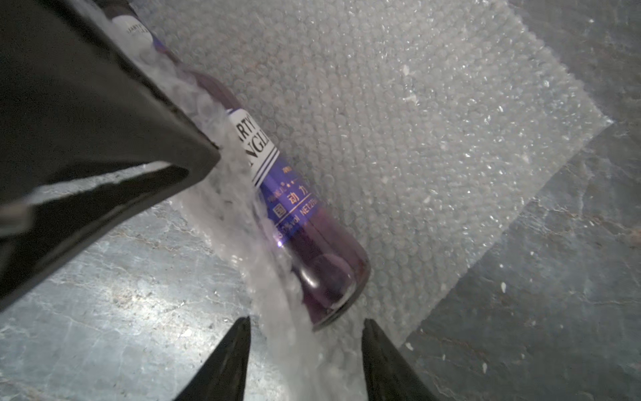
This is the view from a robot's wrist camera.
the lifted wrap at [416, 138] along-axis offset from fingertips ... 0.12 m
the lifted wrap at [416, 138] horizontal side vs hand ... right
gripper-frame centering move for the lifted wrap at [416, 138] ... 0.08 m to the right and 0.05 m up
